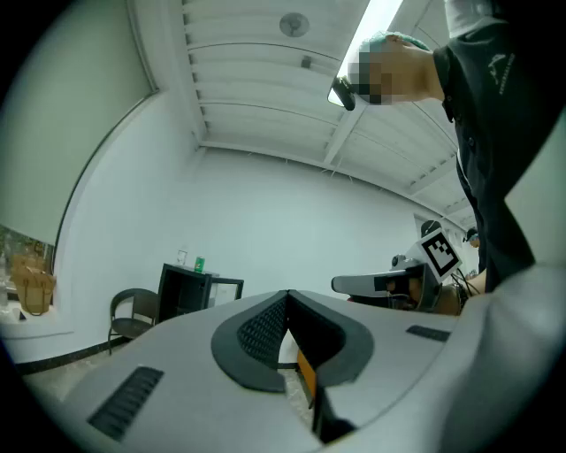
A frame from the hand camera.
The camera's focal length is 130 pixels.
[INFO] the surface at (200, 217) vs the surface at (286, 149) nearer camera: the surface at (200, 217)
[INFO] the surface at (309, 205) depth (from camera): 1.81 m
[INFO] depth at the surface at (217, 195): 1.64 m
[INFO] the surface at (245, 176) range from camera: 1.80 m
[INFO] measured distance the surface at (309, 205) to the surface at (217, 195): 1.24 m
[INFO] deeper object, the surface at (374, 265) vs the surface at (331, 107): the surface at (374, 265)
